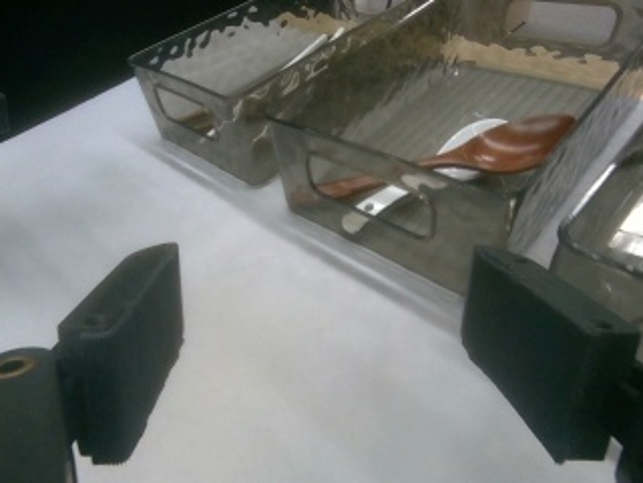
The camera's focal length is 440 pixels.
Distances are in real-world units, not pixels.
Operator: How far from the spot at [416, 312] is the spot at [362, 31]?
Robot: approx. 8.9 inches
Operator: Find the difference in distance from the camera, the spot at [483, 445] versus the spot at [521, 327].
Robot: approx. 4.3 inches
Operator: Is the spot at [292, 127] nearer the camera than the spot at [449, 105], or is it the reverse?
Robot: the spot at [292, 127]
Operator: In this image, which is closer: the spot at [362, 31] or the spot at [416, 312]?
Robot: the spot at [416, 312]
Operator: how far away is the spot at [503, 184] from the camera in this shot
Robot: approx. 11.9 inches
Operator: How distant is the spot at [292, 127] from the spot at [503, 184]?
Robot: approx. 5.9 inches
